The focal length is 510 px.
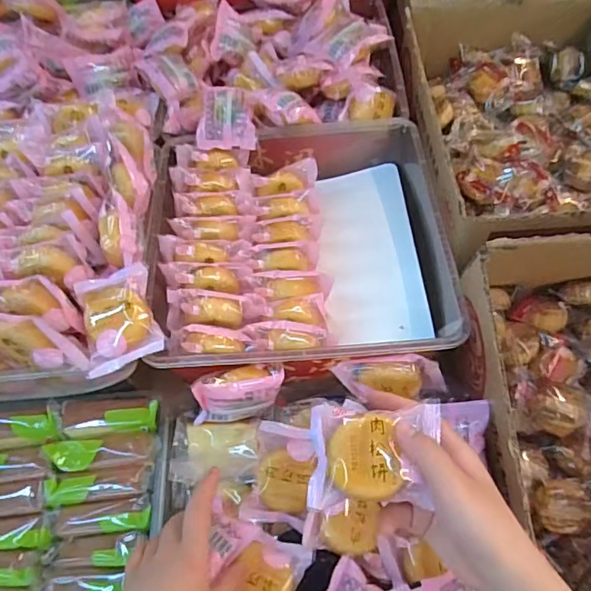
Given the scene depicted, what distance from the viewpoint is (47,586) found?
45.4cm

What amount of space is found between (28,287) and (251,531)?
0.921 ft

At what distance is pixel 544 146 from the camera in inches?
25.15

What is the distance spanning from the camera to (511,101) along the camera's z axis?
2.191 ft

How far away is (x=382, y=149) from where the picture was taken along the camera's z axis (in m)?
0.640

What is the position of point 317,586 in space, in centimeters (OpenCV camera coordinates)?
(1.8, 24.2, 42.8)

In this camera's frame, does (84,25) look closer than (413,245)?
No

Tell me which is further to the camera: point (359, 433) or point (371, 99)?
point (371, 99)

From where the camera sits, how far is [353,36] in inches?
23.86

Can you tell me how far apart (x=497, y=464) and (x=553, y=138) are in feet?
1.395

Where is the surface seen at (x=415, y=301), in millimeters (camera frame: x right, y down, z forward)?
(123, 7, 525)

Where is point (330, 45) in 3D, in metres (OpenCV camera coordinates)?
(0.042, -0.300, 0.617)

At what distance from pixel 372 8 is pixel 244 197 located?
39.4cm

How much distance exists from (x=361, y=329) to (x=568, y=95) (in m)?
0.456

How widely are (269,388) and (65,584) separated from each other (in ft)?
0.811

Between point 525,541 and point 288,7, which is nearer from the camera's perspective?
point 525,541

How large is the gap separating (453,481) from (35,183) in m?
0.477

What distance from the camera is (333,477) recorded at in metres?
0.340

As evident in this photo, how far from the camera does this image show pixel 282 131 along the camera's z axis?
0.619 meters

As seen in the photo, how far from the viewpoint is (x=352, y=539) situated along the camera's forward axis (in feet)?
1.425

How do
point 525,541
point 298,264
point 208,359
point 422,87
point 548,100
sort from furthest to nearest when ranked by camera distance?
1. point 548,100
2. point 422,87
3. point 298,264
4. point 208,359
5. point 525,541

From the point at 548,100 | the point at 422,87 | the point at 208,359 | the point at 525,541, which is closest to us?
the point at 525,541

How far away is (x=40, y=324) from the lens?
1.359 feet
